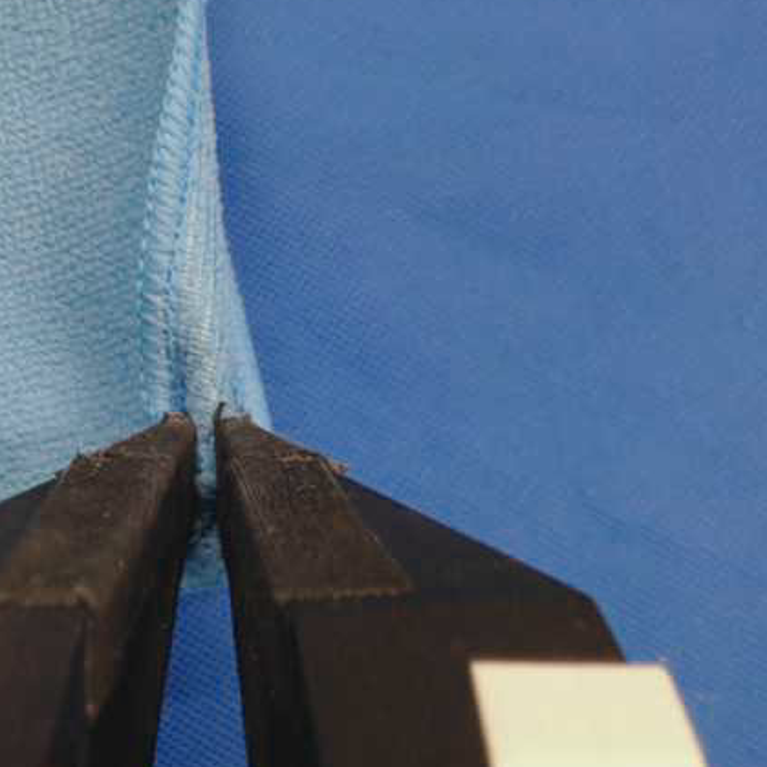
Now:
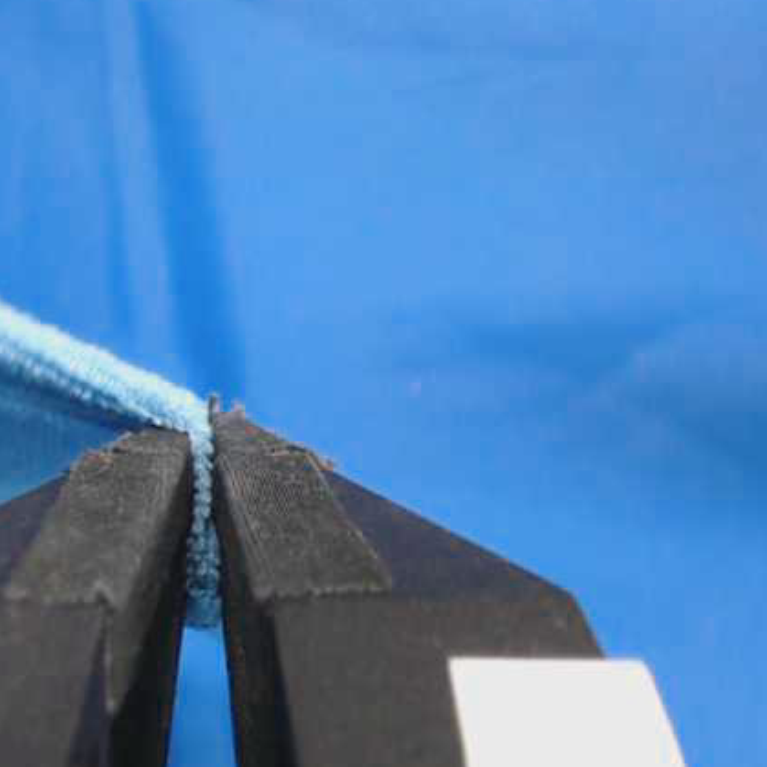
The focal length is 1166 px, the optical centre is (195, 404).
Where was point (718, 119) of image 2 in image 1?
out of view
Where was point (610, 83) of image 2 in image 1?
out of view
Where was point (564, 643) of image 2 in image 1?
on the gripper
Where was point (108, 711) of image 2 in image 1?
on the gripper
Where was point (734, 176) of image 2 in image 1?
out of view
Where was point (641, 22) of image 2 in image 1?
out of view
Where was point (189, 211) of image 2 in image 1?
out of view
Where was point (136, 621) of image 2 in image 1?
on the gripper
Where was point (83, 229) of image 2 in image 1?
out of view
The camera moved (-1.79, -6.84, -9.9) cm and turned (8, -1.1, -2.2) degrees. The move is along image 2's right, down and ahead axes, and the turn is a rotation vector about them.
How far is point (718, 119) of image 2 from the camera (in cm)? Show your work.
In image 1: out of view, so can't triangulate
Depth by eye ≈ 36.5 cm
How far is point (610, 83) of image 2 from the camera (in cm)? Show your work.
In image 1: out of view, so can't triangulate
Depth by eye ≈ 36.6 cm
